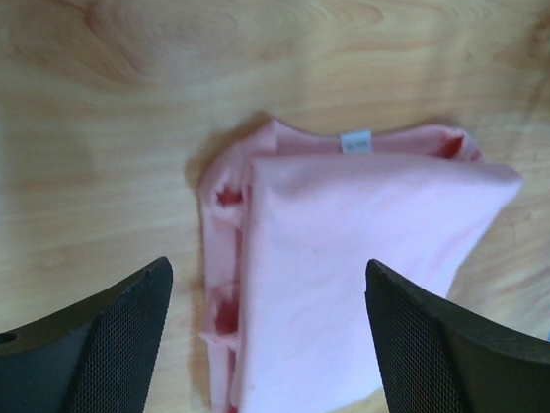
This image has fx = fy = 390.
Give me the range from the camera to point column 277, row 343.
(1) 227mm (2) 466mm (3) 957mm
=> (1) 227mm
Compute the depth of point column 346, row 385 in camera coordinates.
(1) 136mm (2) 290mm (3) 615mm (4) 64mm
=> (2) 290mm
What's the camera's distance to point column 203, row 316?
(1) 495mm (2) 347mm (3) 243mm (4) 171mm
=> (3) 243mm
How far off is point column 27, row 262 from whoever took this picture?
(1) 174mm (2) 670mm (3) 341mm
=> (1) 174mm
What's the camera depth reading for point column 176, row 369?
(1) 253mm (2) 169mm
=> (1) 253mm
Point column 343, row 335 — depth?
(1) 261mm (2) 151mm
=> (1) 261mm
